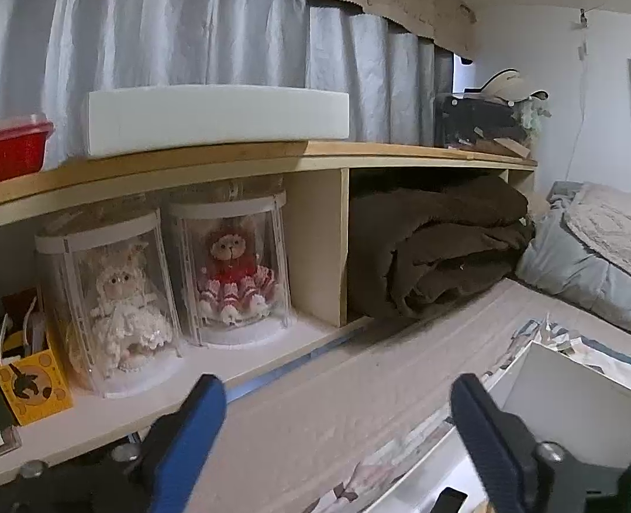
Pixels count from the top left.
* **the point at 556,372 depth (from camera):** 32 cm
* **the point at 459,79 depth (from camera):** 122 cm
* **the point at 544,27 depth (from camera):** 93 cm
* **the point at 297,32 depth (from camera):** 72 cm
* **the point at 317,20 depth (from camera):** 75 cm
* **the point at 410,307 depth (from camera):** 51 cm
